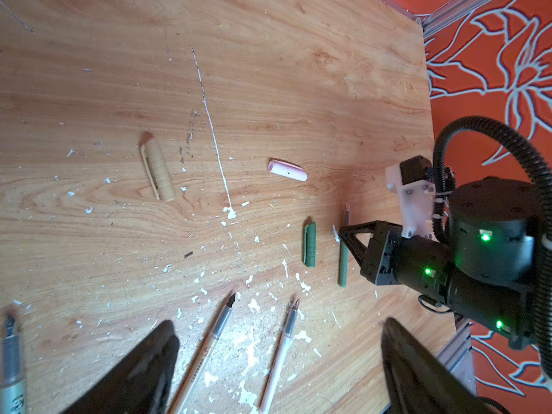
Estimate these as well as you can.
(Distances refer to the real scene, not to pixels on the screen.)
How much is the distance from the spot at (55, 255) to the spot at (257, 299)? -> about 19.4 cm
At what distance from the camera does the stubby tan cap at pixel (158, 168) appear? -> about 22.3 cm
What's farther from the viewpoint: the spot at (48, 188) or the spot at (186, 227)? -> the spot at (186, 227)
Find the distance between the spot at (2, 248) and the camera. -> about 17.1 cm
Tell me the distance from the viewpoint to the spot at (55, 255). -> about 18.6 cm
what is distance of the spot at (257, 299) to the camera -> about 28.4 cm
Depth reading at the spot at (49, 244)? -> about 18.4 cm
